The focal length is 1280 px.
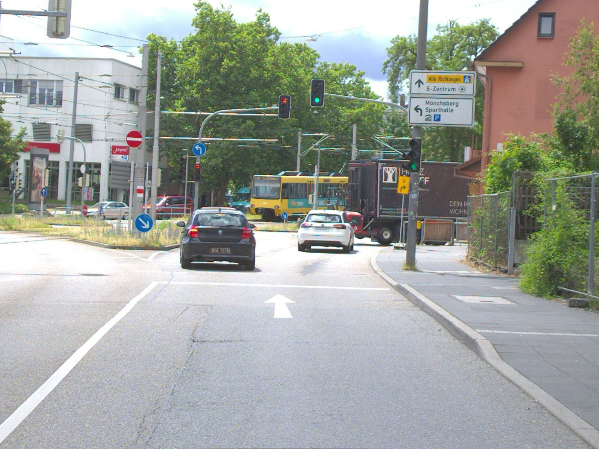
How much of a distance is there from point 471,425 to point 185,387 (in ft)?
8.57

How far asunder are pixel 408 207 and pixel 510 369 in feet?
113

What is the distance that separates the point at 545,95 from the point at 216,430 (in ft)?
119

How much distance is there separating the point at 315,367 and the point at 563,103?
32954 mm

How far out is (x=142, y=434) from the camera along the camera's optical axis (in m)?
8.39

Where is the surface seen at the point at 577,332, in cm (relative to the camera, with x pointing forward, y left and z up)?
(1514, -327, -126)

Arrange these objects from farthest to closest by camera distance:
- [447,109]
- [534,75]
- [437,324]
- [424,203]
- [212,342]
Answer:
1. [424,203]
2. [534,75]
3. [447,109]
4. [437,324]
5. [212,342]

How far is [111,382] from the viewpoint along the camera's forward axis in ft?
35.0

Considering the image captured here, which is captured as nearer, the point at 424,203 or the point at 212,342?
the point at 212,342

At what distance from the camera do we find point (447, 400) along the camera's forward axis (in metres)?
10.2

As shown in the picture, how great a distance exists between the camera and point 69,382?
10562mm

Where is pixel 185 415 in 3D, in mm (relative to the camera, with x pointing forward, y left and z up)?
(9181, 820, -1360)

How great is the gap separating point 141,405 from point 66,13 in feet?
68.2

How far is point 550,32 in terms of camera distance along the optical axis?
43.5 meters

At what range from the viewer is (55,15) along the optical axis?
28987 millimetres

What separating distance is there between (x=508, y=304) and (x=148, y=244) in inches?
885

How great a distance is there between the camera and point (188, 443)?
8.09 meters

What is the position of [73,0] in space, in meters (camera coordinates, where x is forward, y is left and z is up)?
(29.33, 5.17, 5.10)

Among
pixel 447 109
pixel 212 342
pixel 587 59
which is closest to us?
pixel 212 342

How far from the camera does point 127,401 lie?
9.85 m

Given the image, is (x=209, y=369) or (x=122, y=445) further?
(x=209, y=369)

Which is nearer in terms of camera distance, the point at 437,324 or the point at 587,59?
the point at 437,324

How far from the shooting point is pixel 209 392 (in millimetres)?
10079
